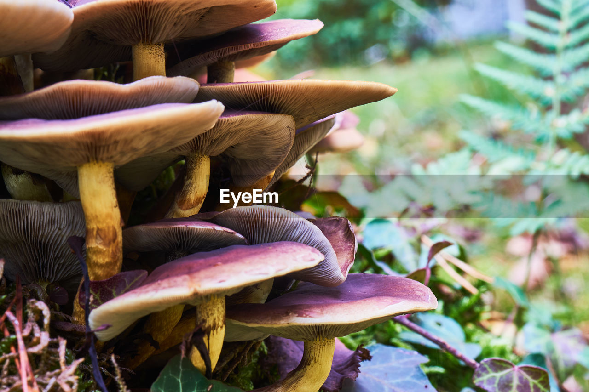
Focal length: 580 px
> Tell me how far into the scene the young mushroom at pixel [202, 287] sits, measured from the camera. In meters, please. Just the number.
0.125
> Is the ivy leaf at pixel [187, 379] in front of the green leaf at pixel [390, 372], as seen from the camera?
yes
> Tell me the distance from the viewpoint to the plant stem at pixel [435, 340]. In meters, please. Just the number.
0.224
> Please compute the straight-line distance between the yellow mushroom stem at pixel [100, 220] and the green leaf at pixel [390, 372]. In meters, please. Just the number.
0.111
